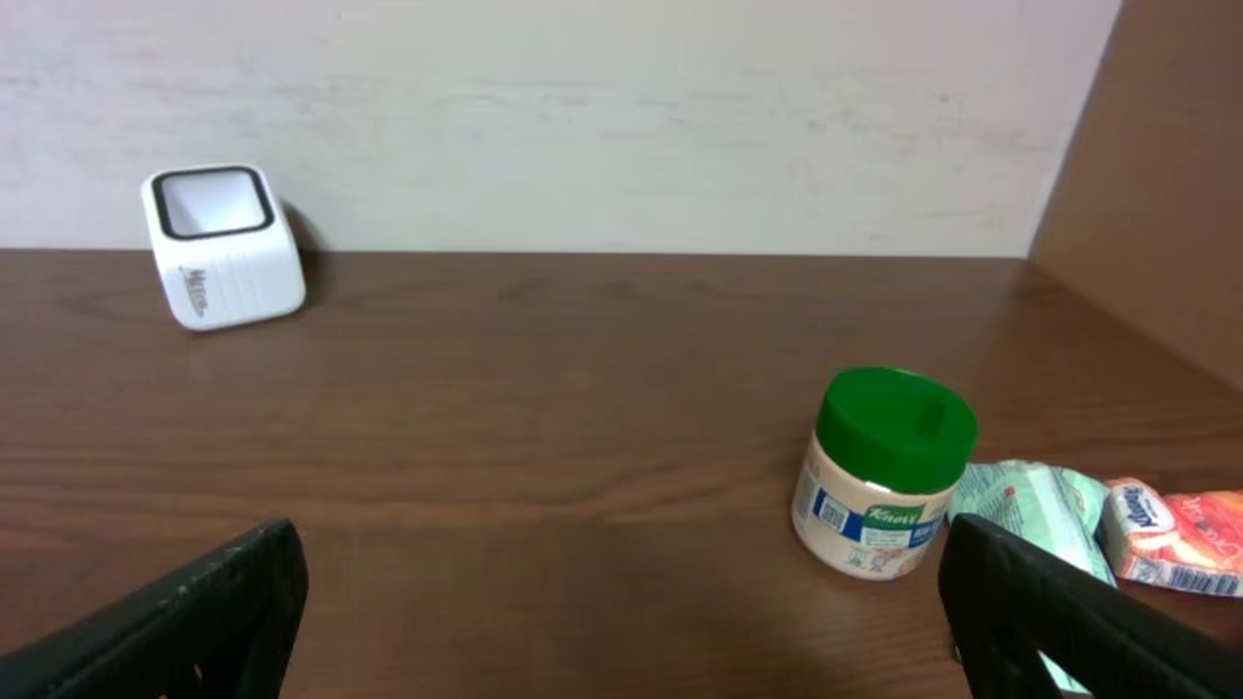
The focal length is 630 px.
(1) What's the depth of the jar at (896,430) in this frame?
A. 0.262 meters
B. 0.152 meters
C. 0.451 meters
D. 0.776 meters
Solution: A
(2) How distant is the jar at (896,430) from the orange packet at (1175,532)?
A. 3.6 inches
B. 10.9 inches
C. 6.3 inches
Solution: C
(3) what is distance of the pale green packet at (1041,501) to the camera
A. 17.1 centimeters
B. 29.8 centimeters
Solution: B
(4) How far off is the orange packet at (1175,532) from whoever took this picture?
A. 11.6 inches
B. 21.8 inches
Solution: A
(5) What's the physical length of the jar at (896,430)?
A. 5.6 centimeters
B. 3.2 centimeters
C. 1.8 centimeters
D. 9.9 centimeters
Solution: D
